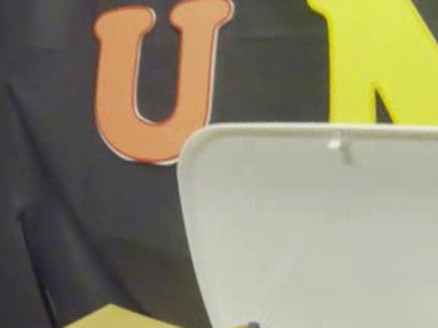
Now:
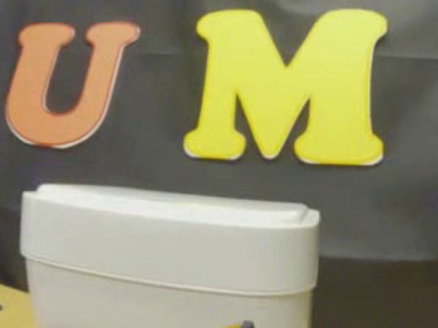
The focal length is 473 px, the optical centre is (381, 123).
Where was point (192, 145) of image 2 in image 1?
hidden
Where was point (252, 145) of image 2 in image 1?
hidden
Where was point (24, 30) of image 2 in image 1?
[99, 20]
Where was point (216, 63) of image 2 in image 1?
[342, 46]
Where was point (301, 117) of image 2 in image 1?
out of view
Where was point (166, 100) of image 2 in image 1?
[282, 99]
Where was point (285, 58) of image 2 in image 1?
out of view
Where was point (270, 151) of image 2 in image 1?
hidden
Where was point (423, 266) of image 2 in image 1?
out of view
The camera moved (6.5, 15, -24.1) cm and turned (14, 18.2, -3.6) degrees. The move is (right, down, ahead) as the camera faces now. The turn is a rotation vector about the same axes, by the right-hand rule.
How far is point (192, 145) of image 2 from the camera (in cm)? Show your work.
In image 1: hidden, so can't triangulate
Depth ~ 80.1 cm
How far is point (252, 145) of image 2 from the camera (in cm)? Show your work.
In image 1: hidden, so can't triangulate
Depth ~ 79.9 cm
